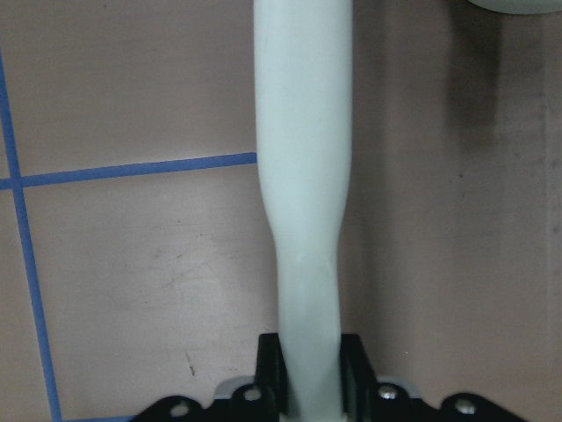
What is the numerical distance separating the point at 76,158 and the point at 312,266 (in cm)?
30.5

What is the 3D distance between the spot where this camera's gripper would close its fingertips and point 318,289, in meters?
0.034

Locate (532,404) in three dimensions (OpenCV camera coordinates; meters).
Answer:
(0.238, 0.184, 0.387)

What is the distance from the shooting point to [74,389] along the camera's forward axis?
0.391 metres

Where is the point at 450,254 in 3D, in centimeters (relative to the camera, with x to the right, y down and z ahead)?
(15.2, 3.8, 37.3)

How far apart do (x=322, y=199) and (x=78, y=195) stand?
30.4 cm

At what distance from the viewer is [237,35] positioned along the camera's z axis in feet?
1.161

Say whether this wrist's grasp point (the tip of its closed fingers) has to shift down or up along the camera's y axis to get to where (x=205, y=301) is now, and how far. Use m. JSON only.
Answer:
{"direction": "down", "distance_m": 0.026}

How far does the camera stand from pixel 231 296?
37.9 cm

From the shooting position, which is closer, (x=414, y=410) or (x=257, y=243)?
(x=414, y=410)

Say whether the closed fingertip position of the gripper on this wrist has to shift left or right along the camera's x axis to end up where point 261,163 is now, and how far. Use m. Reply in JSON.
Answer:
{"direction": "left", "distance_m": 0.021}

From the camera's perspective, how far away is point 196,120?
36.2cm

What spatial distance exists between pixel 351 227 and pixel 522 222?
15.5cm

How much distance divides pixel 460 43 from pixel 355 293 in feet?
0.784

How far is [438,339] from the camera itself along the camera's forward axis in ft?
1.251

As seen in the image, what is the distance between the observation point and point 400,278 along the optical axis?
376 mm

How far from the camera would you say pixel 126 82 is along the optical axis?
359mm

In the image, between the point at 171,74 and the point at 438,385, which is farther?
the point at 438,385

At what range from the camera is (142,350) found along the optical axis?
0.386 metres

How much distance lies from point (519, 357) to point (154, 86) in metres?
0.417

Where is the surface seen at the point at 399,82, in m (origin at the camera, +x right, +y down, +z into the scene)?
(0.101, -0.114, 0.356)

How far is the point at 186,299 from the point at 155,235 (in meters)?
0.066

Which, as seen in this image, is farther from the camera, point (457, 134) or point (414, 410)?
point (457, 134)

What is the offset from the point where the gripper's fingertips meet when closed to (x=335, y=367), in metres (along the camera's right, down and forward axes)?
(0.005, -0.006, -0.024)

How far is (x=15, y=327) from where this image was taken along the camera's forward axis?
38.5cm
